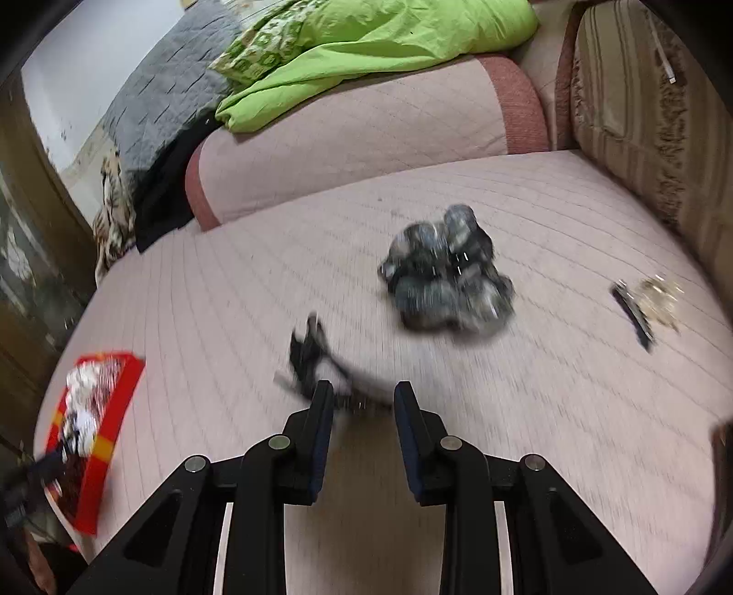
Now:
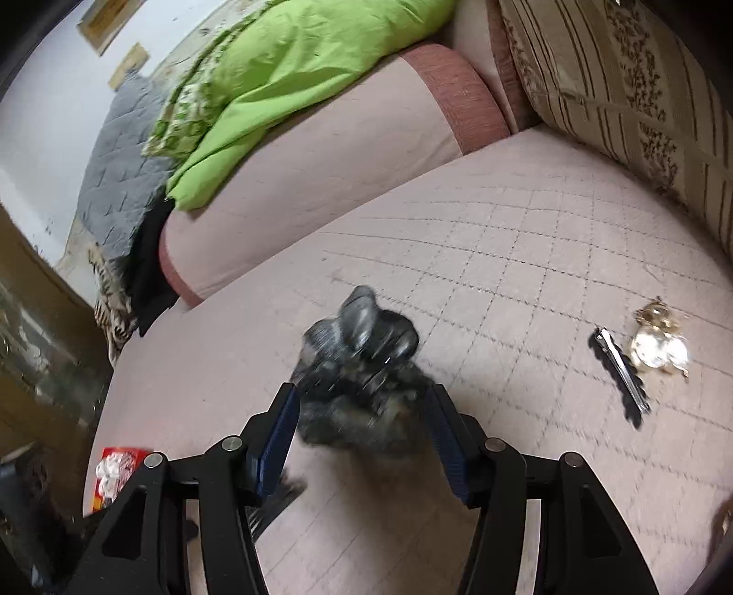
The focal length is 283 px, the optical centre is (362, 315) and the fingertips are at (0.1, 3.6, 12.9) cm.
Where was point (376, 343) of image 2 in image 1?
[468, 248]
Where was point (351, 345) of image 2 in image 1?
[446, 245]
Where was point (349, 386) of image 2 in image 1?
[442, 275]
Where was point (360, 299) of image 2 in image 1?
[456, 213]
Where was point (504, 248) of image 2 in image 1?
[548, 221]
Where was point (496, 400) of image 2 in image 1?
[549, 314]
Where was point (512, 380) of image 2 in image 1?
[559, 304]
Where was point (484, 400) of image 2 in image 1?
[540, 312]
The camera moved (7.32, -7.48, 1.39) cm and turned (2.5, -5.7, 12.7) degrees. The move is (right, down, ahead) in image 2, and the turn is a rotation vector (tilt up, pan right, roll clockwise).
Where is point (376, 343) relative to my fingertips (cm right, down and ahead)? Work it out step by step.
Match in image 1: (468, 248)
Lens distortion: too large to triangulate
Estimated depth ≈ 16.2 cm
Right of the camera = (x - centre x) × depth / focal length = (376 - 362) × 16.2 / 283 = 0.8 cm
Down from the camera = (y - centre y) × depth / focal length = (343 - 315) × 16.2 / 283 = 1.6 cm
From the fingertips = (right, down, depth) - fingertips = (0.8, 1.6, 16.2) - (0.1, 3.6, 12.9) = (0.7, -2.0, 3.3) cm
Would closing now pinch that exact spot? no
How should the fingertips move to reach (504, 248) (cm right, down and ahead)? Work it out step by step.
Match in image 1: (548, 221)
Lens distortion: too large to triangulate
Estimated depth ≈ 20.8 cm
Right of the camera ≈ 11.8 cm
Down from the camera ≈ -5.5 cm
From the fingertips = (right, down, depth) - fingertips = (11.8, -5.5, 20.8) - (0.1, 3.6, 12.9) = (11.7, -9.1, 7.9) cm
Would closing now pinch that exact spot? no
